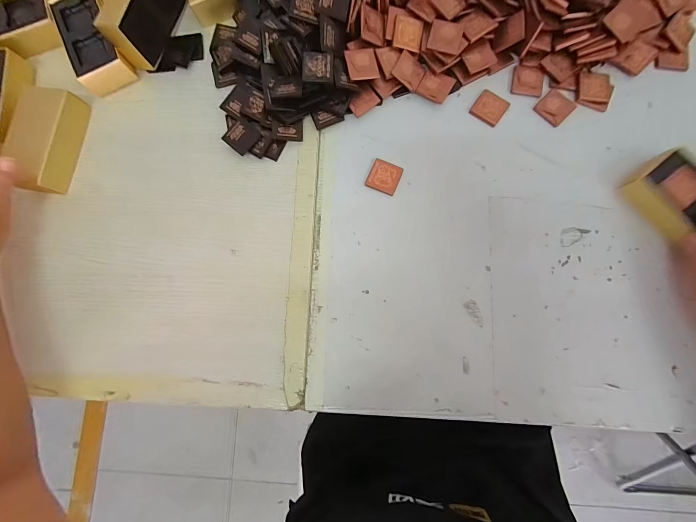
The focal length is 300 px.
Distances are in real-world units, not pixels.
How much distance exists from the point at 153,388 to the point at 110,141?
0.29 metres

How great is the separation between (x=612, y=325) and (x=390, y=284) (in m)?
0.23

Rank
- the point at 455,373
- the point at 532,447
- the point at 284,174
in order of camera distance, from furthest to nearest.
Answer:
the point at 532,447 > the point at 284,174 > the point at 455,373

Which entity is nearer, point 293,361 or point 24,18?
point 293,361

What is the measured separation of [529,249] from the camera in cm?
32.0

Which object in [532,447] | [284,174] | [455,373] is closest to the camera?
[455,373]

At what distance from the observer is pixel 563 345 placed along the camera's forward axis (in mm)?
306

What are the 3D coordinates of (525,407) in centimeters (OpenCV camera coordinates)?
(17.6, 14.5, 29.8)

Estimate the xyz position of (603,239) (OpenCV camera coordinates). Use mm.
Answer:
(269, -22, 316)

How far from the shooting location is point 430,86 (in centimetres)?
34.1

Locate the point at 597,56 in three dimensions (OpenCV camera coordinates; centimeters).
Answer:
(27.3, -22.3, 32.9)

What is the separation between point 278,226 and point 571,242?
0.32m

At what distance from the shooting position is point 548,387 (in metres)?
0.30

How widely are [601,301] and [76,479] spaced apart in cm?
160.3

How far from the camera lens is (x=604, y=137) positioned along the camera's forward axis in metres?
0.34

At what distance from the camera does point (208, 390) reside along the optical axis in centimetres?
30.9

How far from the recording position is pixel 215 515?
3.449 feet

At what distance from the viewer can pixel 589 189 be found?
0.33 metres

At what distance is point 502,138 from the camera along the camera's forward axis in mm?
337

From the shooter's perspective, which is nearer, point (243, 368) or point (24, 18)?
point (243, 368)

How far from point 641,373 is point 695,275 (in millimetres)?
106

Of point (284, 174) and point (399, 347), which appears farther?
point (284, 174)

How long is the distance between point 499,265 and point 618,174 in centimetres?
16.3
